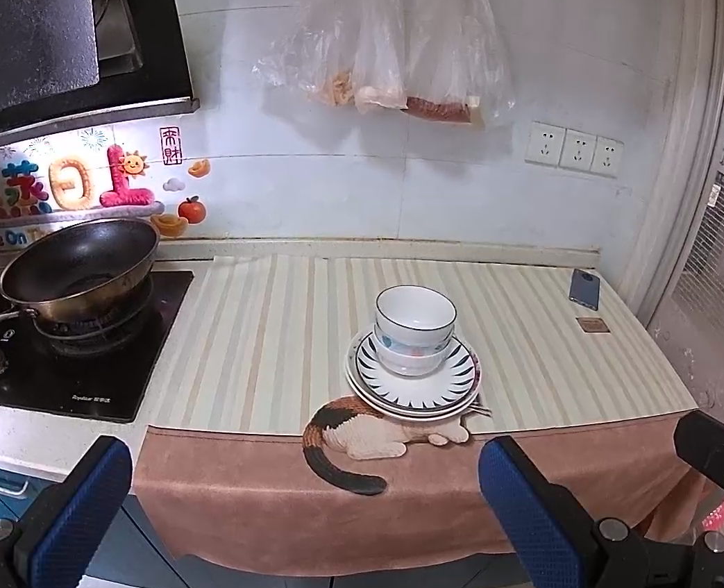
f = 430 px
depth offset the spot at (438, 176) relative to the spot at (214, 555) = 31.4 cm
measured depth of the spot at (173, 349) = 64.8 cm
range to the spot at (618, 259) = 97.0 cm
